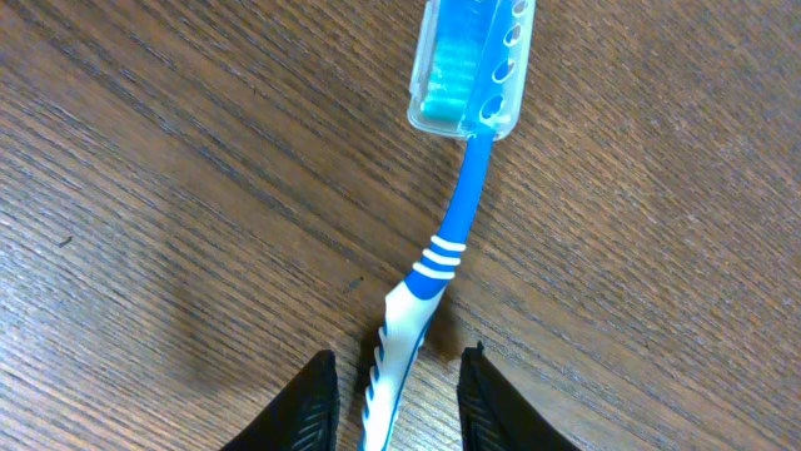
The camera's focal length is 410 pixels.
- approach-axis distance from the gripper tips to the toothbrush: 0.021 m.
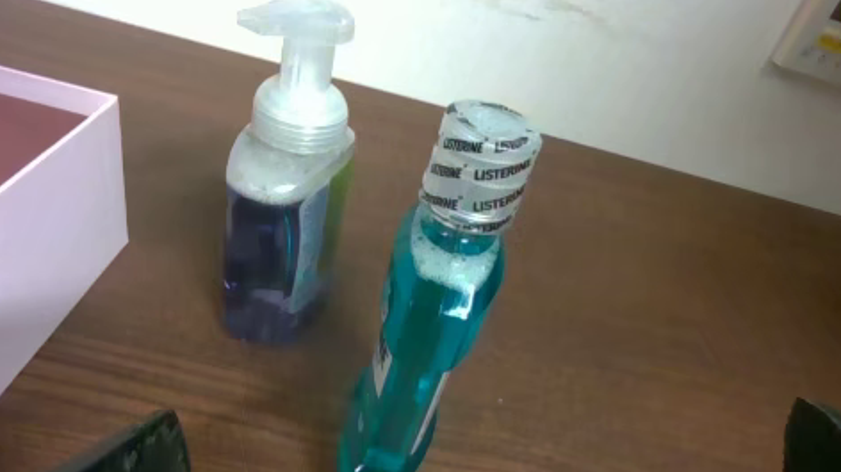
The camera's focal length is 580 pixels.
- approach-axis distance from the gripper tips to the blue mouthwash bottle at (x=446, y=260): 0.092 m.
